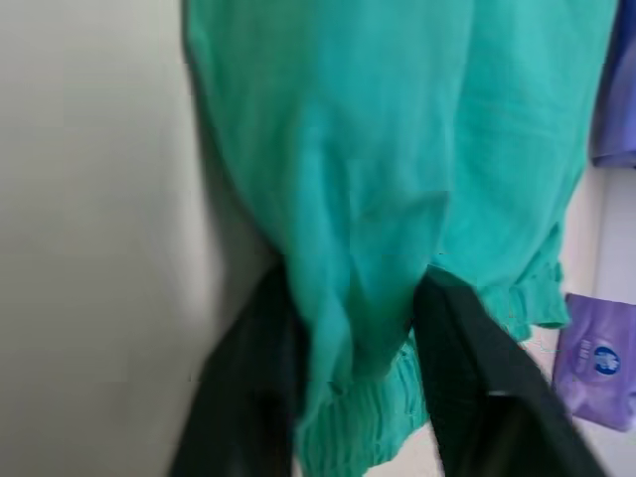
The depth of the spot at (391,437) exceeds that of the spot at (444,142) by 1 inch.
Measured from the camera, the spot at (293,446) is 3 inches away.
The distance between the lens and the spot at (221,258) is 3 inches.
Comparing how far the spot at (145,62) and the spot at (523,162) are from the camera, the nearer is the spot at (145,62).
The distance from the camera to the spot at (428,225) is 3 inches.
